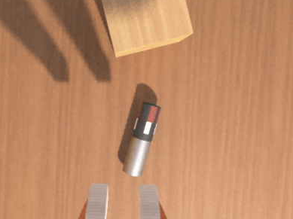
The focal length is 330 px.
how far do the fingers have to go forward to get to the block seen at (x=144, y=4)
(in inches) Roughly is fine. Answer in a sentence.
Looking down the gripper's axis, the fingertips are behind the block seen at (x=144, y=4) by 2 inches.
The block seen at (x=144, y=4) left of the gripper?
no
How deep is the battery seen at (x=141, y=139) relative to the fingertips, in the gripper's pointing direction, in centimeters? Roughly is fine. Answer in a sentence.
The fingertips would draw even with the battery seen at (x=141, y=139) after a forward move of 5 centimeters.
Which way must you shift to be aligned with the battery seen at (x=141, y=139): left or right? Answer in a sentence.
Horizontally, the battery seen at (x=141, y=139) is offset from the gripper to the right.
